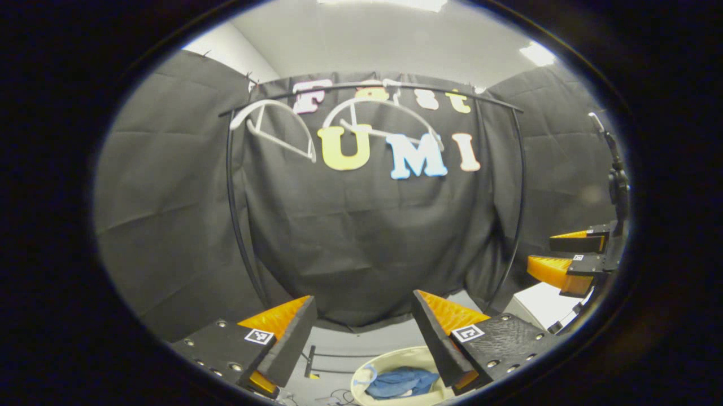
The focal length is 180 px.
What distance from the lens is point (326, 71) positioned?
3.225ft

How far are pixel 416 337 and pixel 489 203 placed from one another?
1104mm

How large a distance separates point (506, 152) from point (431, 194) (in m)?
0.700

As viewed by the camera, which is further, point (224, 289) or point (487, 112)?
point (487, 112)

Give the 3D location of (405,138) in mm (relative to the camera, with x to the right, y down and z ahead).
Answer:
(269, -449, 986)

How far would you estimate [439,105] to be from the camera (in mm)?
989

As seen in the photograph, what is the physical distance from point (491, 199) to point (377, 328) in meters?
1.241

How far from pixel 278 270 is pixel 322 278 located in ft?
0.945

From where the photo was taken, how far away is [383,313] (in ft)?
3.138

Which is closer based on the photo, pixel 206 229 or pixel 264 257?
pixel 206 229

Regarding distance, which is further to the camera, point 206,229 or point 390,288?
point 390,288

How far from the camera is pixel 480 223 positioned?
3.181 feet

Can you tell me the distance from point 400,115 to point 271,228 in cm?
112.2

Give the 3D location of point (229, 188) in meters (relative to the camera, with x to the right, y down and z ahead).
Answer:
(-0.368, -0.053, 0.409)

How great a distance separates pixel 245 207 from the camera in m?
0.912

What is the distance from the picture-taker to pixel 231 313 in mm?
609

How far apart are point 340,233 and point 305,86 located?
1168mm

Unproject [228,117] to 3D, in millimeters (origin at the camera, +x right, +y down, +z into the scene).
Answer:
(-829, -627, 772)

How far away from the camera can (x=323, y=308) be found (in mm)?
960

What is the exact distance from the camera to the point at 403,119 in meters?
1.001

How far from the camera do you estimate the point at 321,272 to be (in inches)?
37.34
